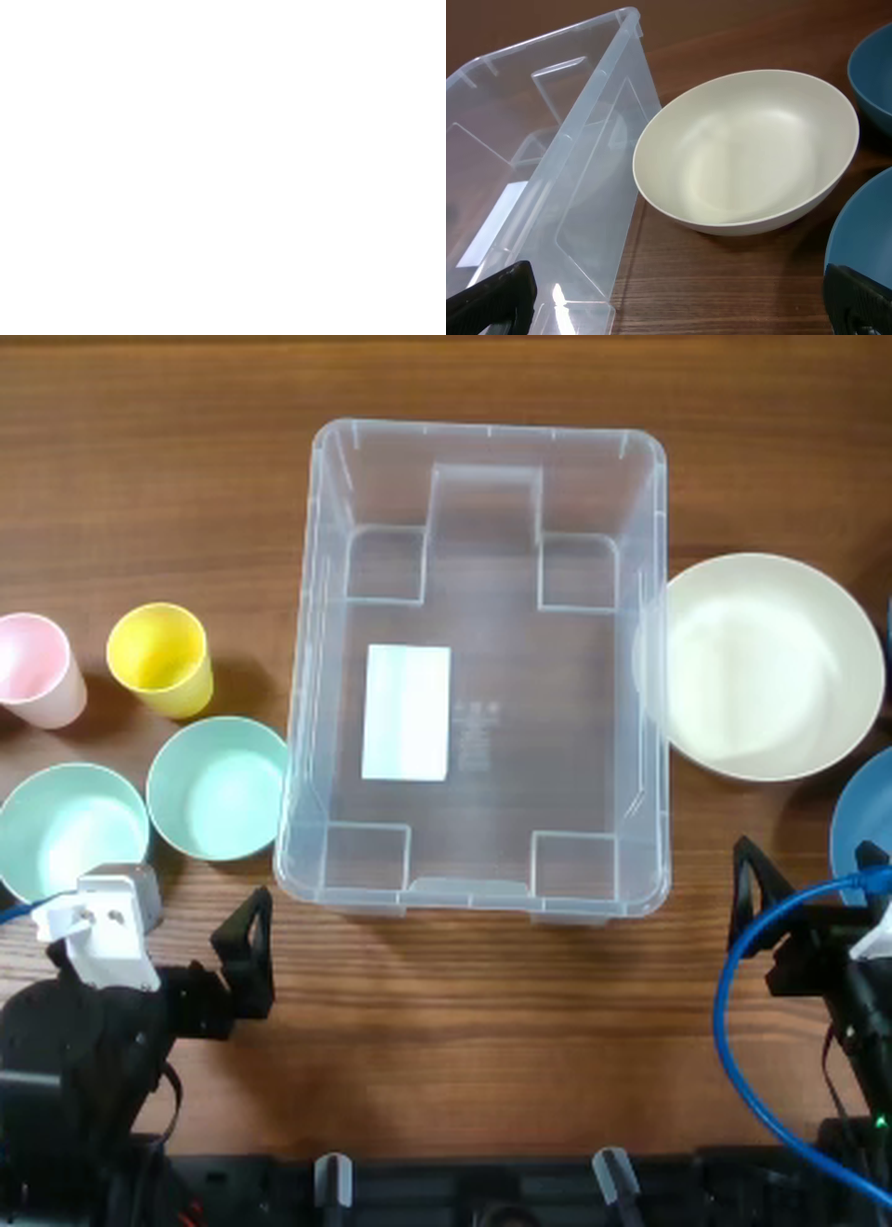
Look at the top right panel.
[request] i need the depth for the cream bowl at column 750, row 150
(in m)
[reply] 0.320 m
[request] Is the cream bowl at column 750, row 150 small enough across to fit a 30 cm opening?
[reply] yes
